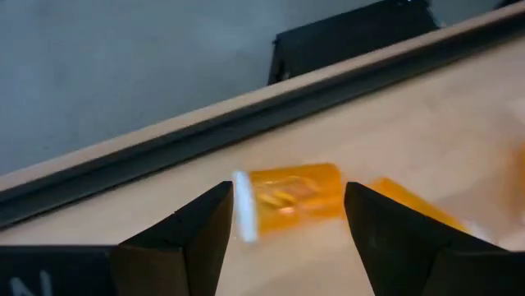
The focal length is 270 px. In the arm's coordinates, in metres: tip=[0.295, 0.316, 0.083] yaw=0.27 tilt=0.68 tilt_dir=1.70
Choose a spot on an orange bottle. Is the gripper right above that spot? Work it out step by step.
Orange bottle: pixel (289, 197)
Spot straight below the gripper: (273, 209)
Error right in the image ≈ 0.009 m
Error up in the image ≈ 0.007 m
Image right, in the arm's axes = (cos(yaw), sin(yaw)) = (cos(0.27), sin(0.27)) = (0.964, 0.267)
Image up, in the arm's axes = (-sin(yaw), cos(yaw)) = (-0.267, 0.964)
Move = error right × image right + error up × image up = 0.009 × (0.964, 0.267) + 0.007 × (-0.267, 0.964) = (0.007, 0.009) m
New position = tip + move = (0.295, 0.316) + (0.007, 0.009) = (0.302, 0.325) m
Distance to move = √(0.007² + 0.009²) = 0.011 m
Lined up (within 0.02 m)? 0.011 < 0.02, so yes
